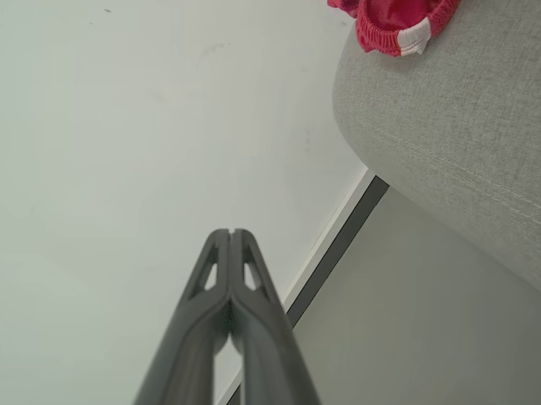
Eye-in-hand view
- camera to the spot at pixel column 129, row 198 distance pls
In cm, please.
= 66.2
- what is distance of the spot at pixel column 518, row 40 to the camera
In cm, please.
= 20.4
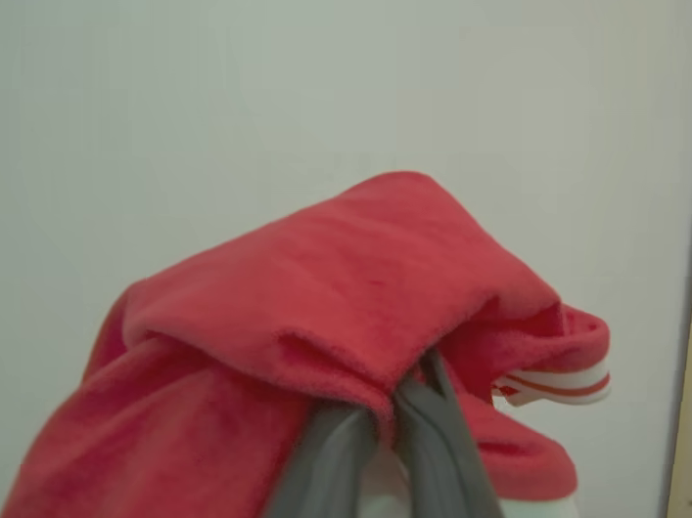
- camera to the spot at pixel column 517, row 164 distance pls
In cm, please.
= 59.7
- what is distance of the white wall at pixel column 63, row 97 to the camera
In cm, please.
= 38.6
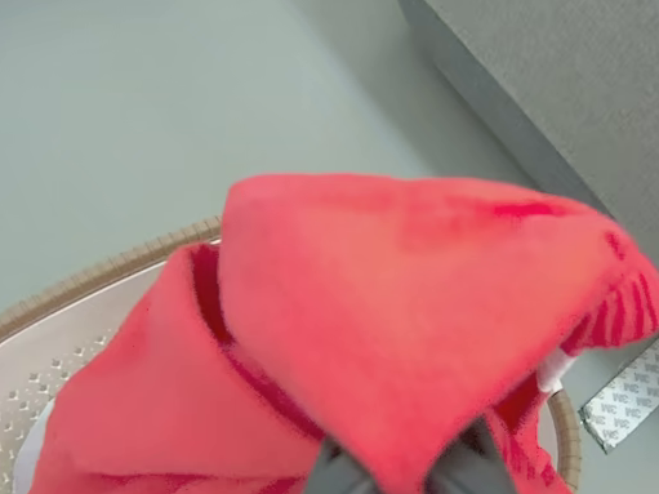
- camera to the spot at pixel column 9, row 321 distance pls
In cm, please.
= 31.4
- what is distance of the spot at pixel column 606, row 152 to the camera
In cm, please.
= 44.0
